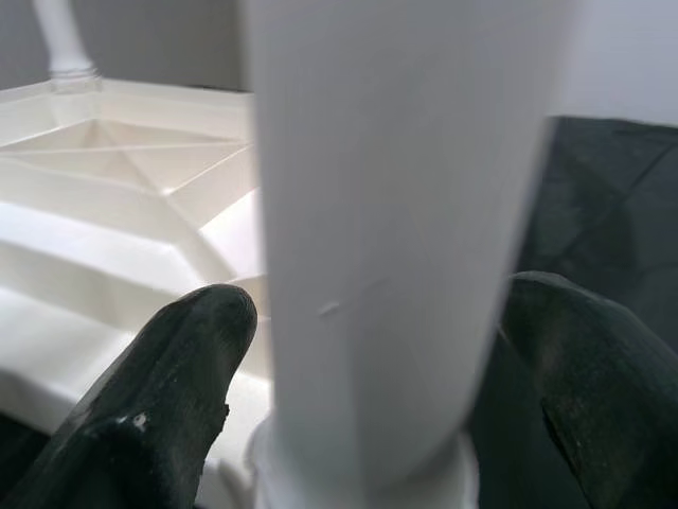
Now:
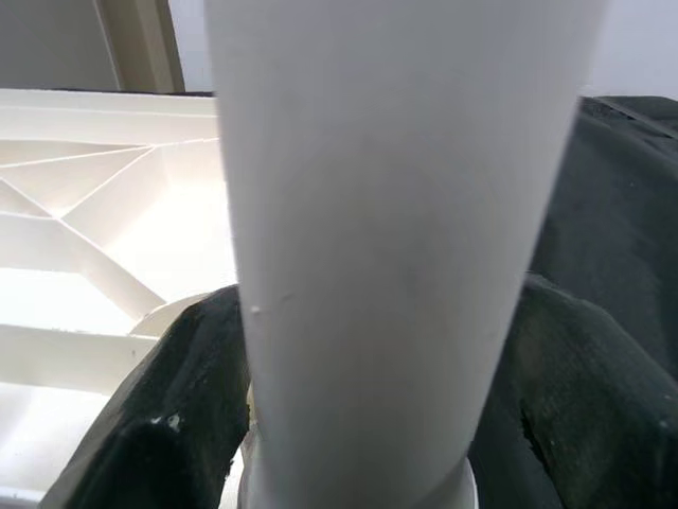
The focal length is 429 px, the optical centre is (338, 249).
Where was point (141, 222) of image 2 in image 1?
[230, 208]
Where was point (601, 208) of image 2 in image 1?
out of view
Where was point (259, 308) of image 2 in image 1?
moved
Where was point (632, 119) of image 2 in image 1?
out of view
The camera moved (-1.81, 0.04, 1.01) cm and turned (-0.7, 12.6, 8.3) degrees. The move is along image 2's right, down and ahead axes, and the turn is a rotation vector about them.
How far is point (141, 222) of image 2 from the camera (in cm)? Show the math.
Same point in image 1: (230, 208)
Lens distortion: small
With the camera's turn undone = (230, 208) rotated by (0.7, -12.6, -8.3) degrees = (116, 224)
Disparity in x = 116 - 141 = -25 px
Pixels from centre = 116 - 338 = -222 px
Depth = (focal length × move right - pixels from centre × move ahead) / disparity = (429 × (-1.81) - (-222) × 1.01) / (-25) = (-776.49 - (-224.22)) / (-25) = -552.27 / (-25) = 22.1 cm
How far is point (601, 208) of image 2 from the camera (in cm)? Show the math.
Same point in image 1: out of view, so can't triangulate
Estimated depth ≈ 23.6 cm
